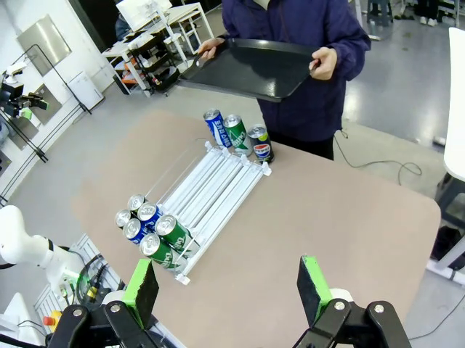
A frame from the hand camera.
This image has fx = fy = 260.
The Pepsi can @ (x=259, y=135) width?
5cm
Along the viewing direction, how far away is the Pepsi can @ (x=259, y=135)?
67cm
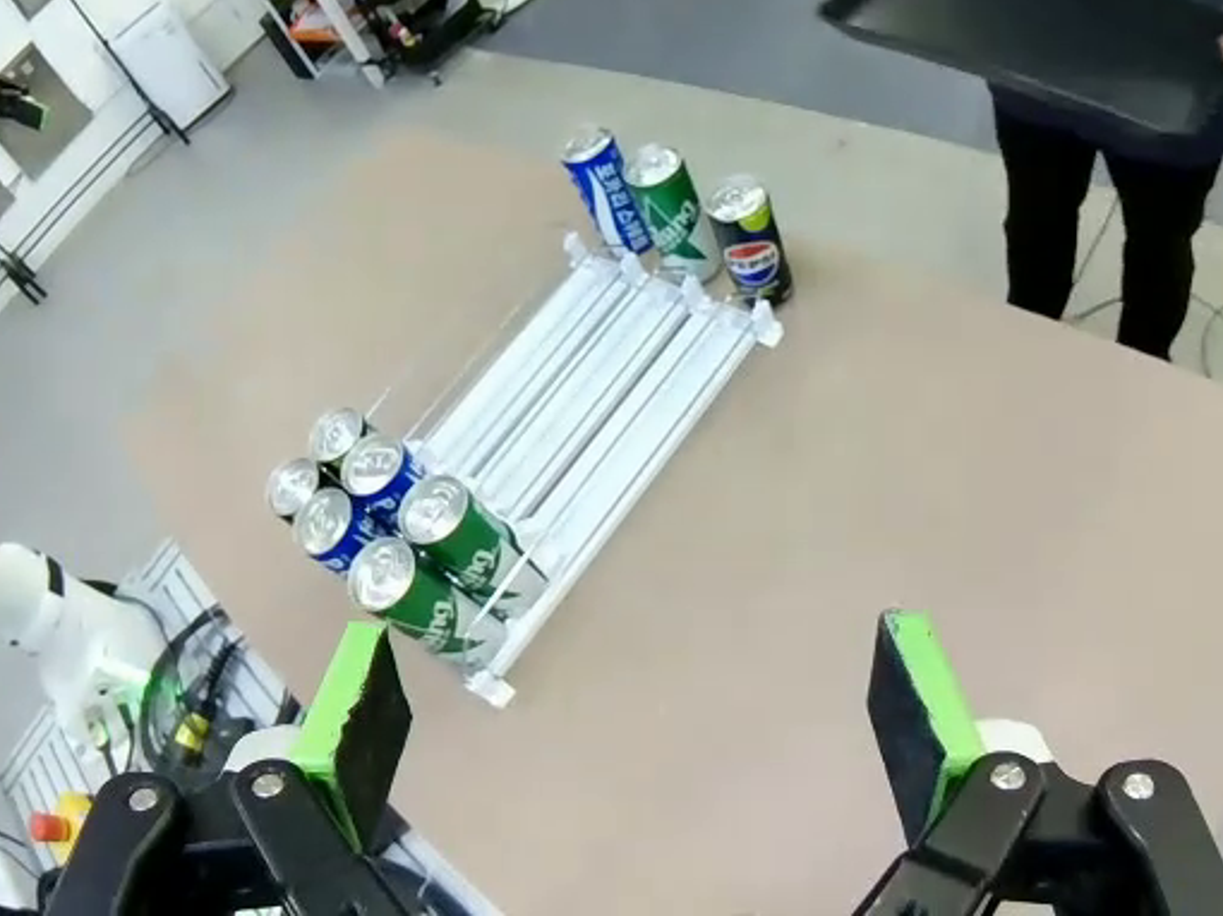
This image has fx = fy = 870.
Along the viewing direction, how far away is the Pepsi can @ (x=742, y=219)?
67cm
